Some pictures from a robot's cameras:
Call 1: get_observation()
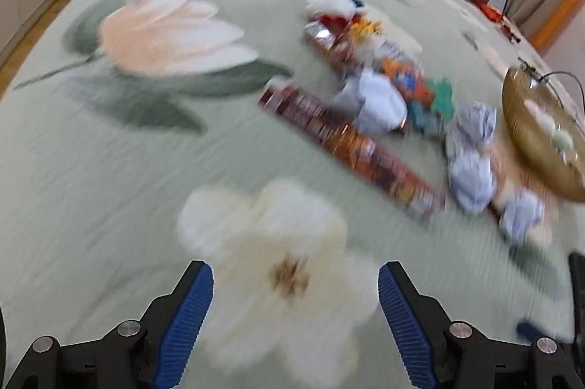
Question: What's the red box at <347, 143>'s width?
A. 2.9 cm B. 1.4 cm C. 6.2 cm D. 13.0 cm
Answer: A

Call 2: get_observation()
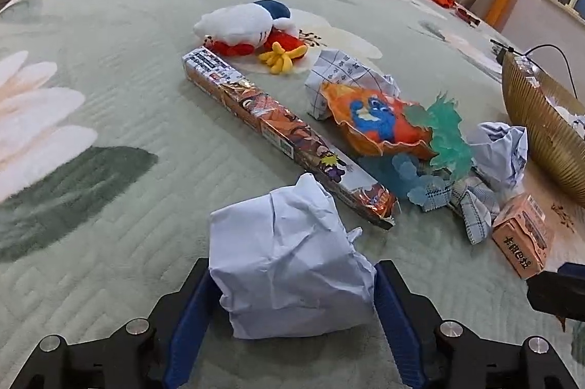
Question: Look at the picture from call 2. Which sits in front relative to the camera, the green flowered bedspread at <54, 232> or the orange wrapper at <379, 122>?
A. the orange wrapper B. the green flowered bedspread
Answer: B

